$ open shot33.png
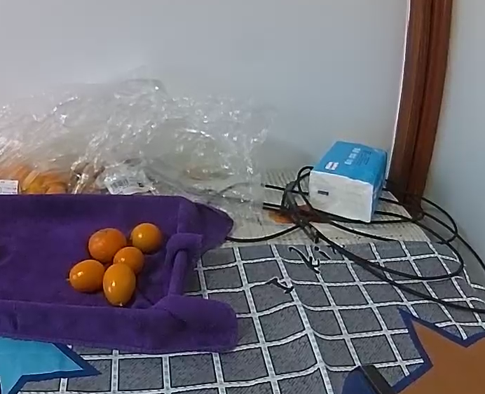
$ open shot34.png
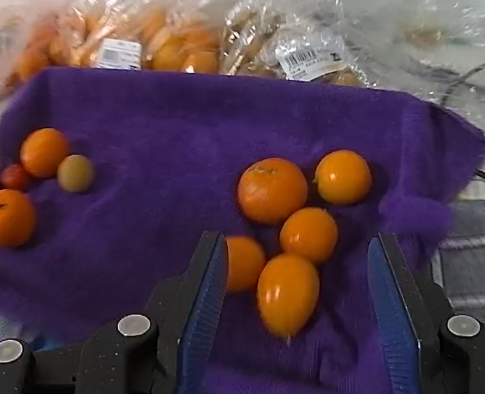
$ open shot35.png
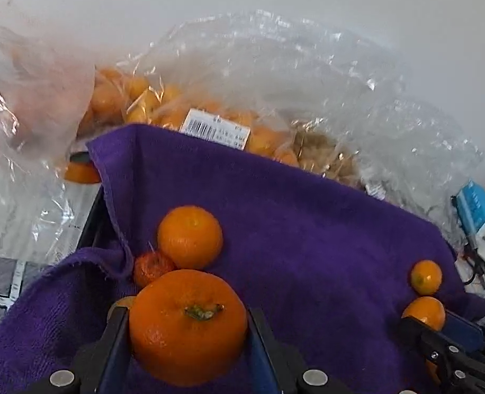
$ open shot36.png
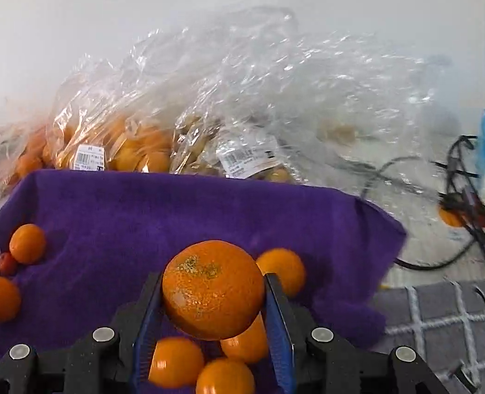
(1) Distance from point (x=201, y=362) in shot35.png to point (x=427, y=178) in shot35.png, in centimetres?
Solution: ~41.7 cm.
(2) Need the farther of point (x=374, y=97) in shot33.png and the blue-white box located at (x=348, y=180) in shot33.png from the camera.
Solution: Point (x=374, y=97) in shot33.png.
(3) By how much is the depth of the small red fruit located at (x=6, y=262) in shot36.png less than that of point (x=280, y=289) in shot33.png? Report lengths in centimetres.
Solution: 22.1 cm.
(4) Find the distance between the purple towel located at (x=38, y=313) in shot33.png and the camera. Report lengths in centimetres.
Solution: ~32.8 cm.
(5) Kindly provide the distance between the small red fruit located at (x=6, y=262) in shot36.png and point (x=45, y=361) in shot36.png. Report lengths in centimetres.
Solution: ~21.5 cm.
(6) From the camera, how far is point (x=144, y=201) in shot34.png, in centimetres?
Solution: ~29.1 cm.
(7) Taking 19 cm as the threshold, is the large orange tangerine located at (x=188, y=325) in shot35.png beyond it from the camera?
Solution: No.
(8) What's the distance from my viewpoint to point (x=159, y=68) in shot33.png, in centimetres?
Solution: ~61.3 cm.
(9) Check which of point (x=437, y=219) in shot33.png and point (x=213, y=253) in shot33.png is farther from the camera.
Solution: Point (x=437, y=219) in shot33.png.
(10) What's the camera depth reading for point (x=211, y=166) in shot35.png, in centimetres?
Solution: ~24.7 cm.
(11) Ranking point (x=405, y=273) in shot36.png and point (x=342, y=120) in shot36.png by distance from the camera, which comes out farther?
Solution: Point (x=342, y=120) in shot36.png.
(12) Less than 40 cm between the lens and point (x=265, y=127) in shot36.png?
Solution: Yes.
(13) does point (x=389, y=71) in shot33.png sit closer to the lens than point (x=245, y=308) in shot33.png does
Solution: No.
